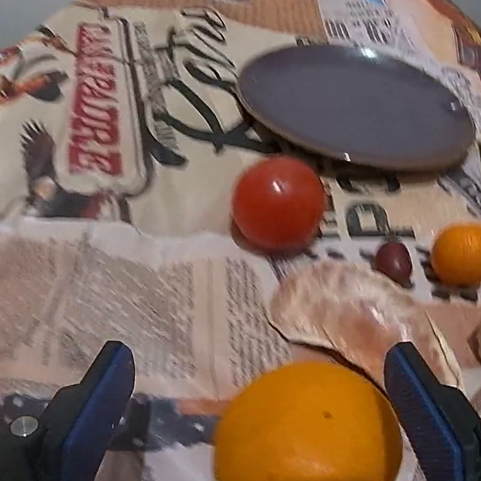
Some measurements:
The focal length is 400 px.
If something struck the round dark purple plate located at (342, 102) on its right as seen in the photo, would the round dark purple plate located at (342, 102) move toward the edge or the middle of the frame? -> the middle
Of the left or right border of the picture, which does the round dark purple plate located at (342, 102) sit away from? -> left
